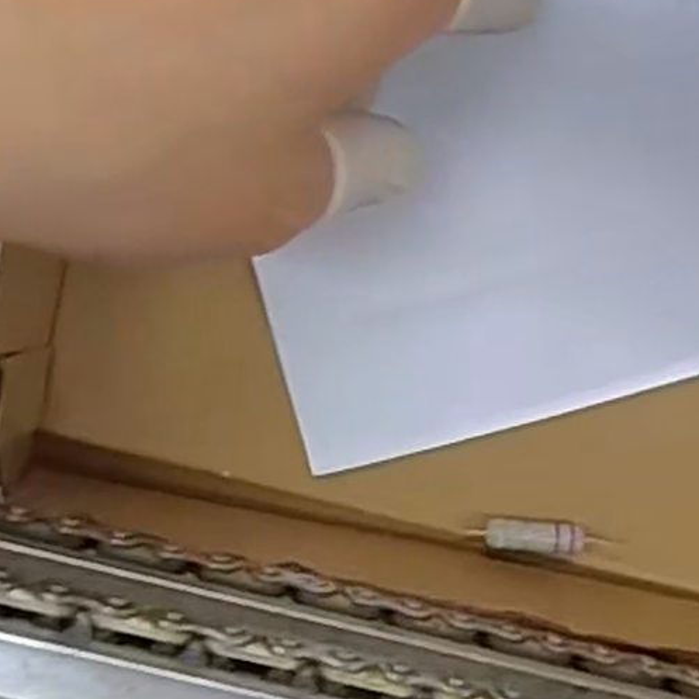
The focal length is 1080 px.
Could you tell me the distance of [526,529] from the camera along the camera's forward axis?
273mm

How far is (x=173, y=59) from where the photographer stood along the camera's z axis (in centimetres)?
14.3

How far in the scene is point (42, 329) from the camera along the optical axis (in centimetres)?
25.7

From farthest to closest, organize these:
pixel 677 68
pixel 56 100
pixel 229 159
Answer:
pixel 677 68, pixel 229 159, pixel 56 100

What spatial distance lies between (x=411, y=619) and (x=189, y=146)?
10.4cm

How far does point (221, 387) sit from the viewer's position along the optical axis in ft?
0.877

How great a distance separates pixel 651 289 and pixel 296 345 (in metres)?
0.089

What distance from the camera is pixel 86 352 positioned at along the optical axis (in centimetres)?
26.4

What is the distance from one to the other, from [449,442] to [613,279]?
0.057 meters

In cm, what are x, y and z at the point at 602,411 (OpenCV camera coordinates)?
(6.4, 1.6, 27.3)

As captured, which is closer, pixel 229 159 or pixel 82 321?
pixel 229 159

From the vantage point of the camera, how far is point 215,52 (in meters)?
0.147

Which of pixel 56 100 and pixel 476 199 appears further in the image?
pixel 476 199

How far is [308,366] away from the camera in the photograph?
0.267 meters

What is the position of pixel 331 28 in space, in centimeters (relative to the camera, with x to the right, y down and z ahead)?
(-0.3, -4.7, 15.8)

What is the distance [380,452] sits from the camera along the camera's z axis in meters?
0.272

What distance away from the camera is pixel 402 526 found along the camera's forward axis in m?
0.274

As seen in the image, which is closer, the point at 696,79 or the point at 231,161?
the point at 231,161

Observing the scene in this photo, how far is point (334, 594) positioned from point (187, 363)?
0.267ft

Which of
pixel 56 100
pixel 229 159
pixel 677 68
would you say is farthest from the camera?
pixel 677 68

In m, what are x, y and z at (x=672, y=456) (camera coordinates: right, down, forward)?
(0.082, 0.027, 0.275)

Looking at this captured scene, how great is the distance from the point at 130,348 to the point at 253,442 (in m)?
0.038

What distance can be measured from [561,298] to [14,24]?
0.168 metres
